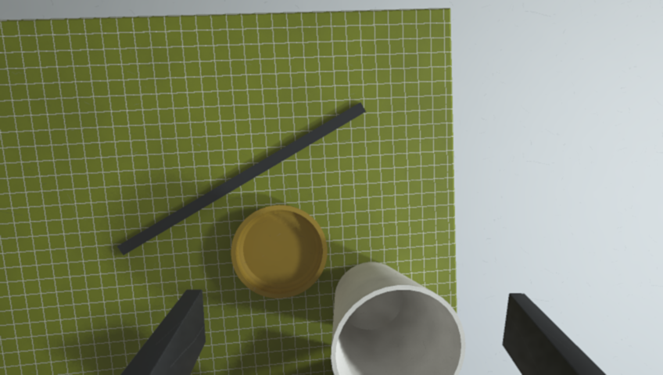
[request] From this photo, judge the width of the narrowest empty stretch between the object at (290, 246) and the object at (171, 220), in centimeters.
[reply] roughly 2.4cm
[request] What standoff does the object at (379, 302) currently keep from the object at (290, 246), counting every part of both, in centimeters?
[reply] roughly 1.9cm
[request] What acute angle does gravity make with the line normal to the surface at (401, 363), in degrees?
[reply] roughly 82 degrees
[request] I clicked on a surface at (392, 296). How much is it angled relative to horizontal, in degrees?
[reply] roughly 0 degrees
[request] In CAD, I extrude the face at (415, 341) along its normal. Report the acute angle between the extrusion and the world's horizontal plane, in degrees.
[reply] roughly 8 degrees
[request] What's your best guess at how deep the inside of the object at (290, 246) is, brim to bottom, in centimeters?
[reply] roughly 1.0cm
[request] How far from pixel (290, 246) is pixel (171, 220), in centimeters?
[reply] roughly 9.9cm
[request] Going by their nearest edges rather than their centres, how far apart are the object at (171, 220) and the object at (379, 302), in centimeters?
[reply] roughly 11.0cm
